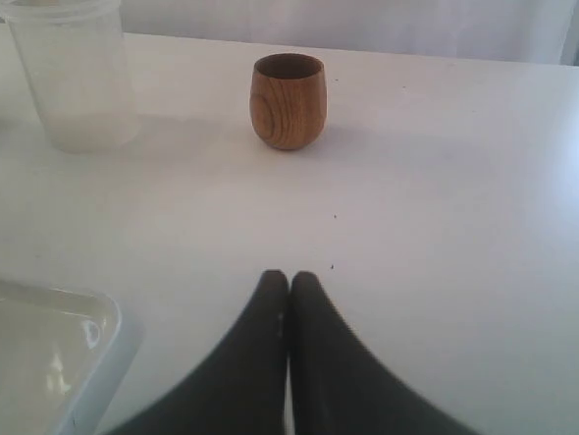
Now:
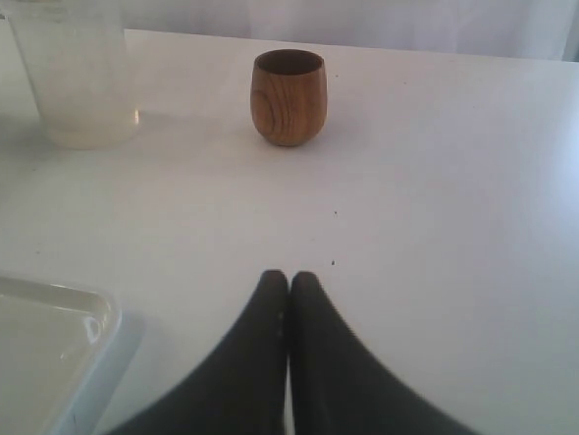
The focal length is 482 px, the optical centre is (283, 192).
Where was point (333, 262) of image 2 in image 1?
[332, 266]
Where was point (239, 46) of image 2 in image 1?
[240, 50]
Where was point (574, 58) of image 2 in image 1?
[573, 62]
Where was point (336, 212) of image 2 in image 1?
[335, 216]
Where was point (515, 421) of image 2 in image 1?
[514, 425]
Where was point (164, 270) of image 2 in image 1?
[163, 273]
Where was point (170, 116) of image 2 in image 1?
[170, 119]
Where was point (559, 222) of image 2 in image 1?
[558, 226]
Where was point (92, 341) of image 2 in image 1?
[92, 344]
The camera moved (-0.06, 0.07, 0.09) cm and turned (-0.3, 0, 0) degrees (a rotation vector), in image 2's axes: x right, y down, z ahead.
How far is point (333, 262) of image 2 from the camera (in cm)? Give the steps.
Same point in image 1: (332, 266)
Lens distortion: small
With the camera's turn undone = (332, 266) rotated by (0.3, 0, 0) degrees = (332, 263)
Shift in x = 332 - 333 = -1 px, too small to triangulate
Estimated depth ~ 37.2 cm
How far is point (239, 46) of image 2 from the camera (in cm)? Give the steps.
Same point in image 1: (240, 50)
Lens distortion: small
With the camera's turn undone = (240, 50) rotated by (0.3, 0, 0) degrees = (240, 47)
Shift in x = 240 - 239 = 1 px, too small to triangulate
Estimated depth ~ 74.0 cm
